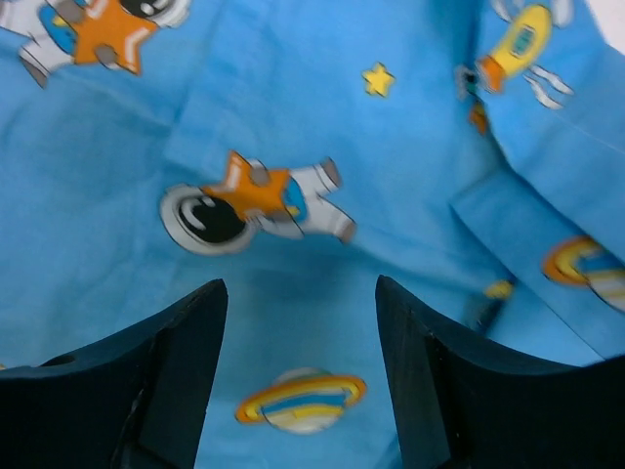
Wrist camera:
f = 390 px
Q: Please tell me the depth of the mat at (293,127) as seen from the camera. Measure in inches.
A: 6.1 in
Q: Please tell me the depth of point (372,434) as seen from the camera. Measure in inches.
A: 7.7 in
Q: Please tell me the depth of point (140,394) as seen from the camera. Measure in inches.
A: 3.0 in
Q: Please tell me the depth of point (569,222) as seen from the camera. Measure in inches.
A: 5.4 in
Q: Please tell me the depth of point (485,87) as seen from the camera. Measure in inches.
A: 6.1 in
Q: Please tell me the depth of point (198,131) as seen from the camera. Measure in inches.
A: 5.7 in
